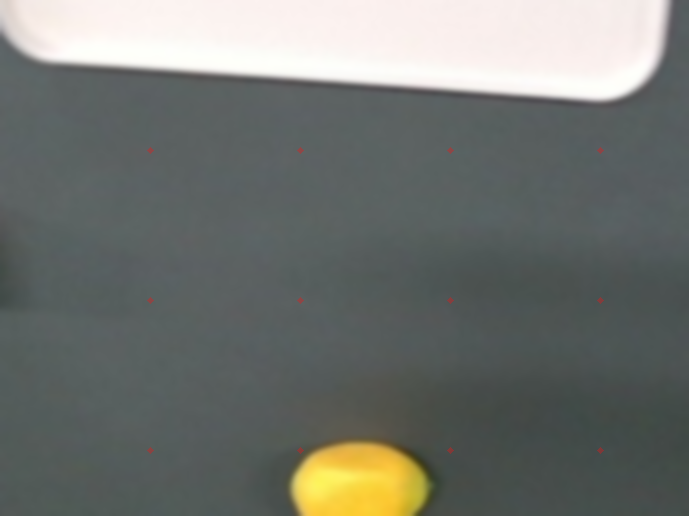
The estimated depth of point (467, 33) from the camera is 21.4 in.
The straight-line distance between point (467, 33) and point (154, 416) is 12.2 in.
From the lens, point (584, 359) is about 23.2 in away.
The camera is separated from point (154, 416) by 24.6 in.
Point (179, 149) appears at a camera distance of 22.6 in.
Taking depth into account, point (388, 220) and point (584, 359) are 5.9 in apart.
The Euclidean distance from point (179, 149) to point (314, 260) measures 4.1 in.
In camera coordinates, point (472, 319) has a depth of 23.1 in.
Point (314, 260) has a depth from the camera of 23.1 in.
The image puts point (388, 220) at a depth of 22.7 in.
